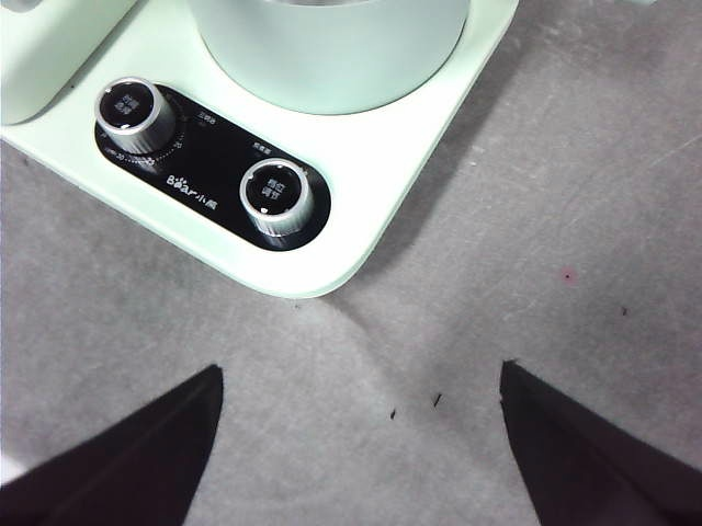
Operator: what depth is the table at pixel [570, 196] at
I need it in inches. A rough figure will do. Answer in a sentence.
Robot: The camera is 12 in from the table at pixel [570, 196].
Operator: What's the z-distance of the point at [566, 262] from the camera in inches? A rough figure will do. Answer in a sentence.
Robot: I'd say 12 in.
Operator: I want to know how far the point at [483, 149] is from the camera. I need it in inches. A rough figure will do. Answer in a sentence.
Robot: I'd say 13 in.
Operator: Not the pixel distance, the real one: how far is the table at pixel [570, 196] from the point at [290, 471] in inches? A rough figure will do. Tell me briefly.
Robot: Estimated: 9 in.
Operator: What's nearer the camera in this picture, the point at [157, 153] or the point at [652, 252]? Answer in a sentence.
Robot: That's the point at [157, 153].
